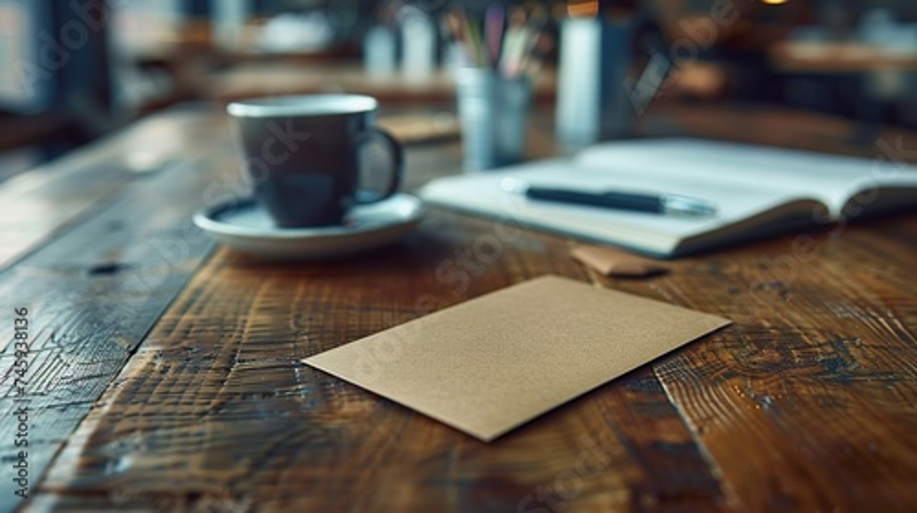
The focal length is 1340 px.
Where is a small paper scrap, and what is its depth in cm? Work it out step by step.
Location: (617, 262)
Endpoints: (571, 251), (664, 272)
Apparent span = √((664 − 571)² + (272 − 251)²) = 95 px
Real span ≈ 5.5 cm
Depth = focal length × real span ÷ apparent span = 1340 × 5.5 ÷ 95 = 77.6 cm
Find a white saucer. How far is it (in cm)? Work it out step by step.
Location: (310, 240)
Endpoints: (200, 228), (415, 226)
Apparent span = √((415 − 200)² + (228 − 226)²) = 215 px
Real span ≈ 12.5 cm
Depth = focal length × real span ÷ apparent span = 1340 × 12.5 ÷ 215 = 77.9 cm
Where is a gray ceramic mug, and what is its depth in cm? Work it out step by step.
Location: (314, 156)
Endpoints: (239, 140), (400, 174)
Apparent span = √((400 − 239)² + (174 − 140)²) = 165 px
Real span ≈ 9.8 cm
Depth = focal length × real span ÷ apparent span = 1340 × 9.8 ÷ 165 = 79.6 cm
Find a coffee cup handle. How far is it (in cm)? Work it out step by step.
Location: (393, 163)
Endpoints: (380, 200), (382, 130)
Apparent span = √((382 − 380)² + (200 − 130)²) = 70 px
Real span ≈ 4.3 cm
Depth = focal length × real span ÷ apparent span = 1340 × 4.3 ÷ 70 = 82.3 cm
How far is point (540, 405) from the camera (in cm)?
58.1
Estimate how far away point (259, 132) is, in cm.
78.5
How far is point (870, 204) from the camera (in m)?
0.896
